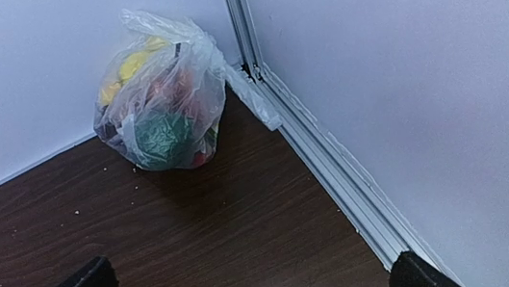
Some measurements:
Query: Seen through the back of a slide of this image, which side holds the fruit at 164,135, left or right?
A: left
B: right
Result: B
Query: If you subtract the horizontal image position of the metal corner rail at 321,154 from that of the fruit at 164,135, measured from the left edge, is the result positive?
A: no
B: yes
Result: A
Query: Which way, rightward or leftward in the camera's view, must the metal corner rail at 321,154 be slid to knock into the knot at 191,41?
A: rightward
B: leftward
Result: B
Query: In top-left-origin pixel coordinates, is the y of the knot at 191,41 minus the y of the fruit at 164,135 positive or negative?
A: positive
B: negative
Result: B
